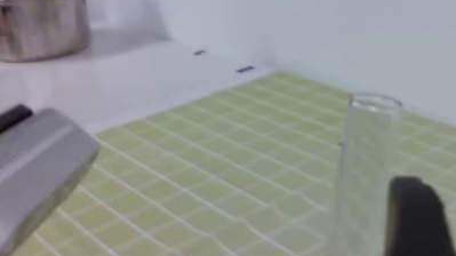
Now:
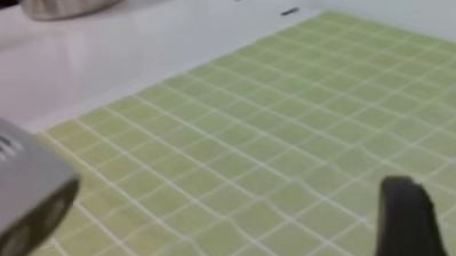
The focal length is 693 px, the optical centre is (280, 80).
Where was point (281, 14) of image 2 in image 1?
[237, 71]
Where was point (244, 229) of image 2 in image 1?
out of view
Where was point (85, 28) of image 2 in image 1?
[48, 70]
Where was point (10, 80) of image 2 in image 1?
out of view
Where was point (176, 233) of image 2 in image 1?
out of view
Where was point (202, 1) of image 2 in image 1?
[163, 53]
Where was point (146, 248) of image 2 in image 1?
out of view
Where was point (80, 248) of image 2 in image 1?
out of view
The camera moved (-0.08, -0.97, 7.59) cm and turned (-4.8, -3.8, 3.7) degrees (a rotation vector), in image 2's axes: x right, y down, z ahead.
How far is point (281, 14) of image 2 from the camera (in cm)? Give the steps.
Same point in image 1: (237, 71)
Lens distortion: small
Corrected for the turn = (237, 71) rotated by (4.8, 3.8, -3.7) degrees = (281, 14)
Parallax in x = 281 − 281 = 0 px, too small to triangulate
Depth ≈ 114.6 cm
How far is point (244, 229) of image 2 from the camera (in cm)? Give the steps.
Same point in image 1: out of view, so can't triangulate
Depth ≈ 59.7 cm
